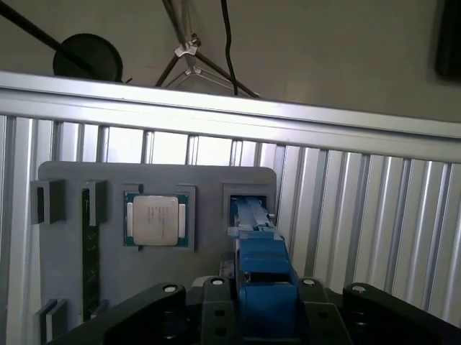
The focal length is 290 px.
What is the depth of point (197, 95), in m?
0.250
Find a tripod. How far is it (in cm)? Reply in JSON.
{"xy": [188, 49], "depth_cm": 67.2}
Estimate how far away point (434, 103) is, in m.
1.076
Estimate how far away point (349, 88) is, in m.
1.059
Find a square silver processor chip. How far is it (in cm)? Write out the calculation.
Position in the image: (155, 212)
Opposite edges: (155, 195), (155, 245)
Size in the image = 245 - 195 = 50 px
Physical size ≈ 4.4 cm
Distance = focal length × physical size / size in the image = 290 × 4.4 / 50 = 25.5 cm
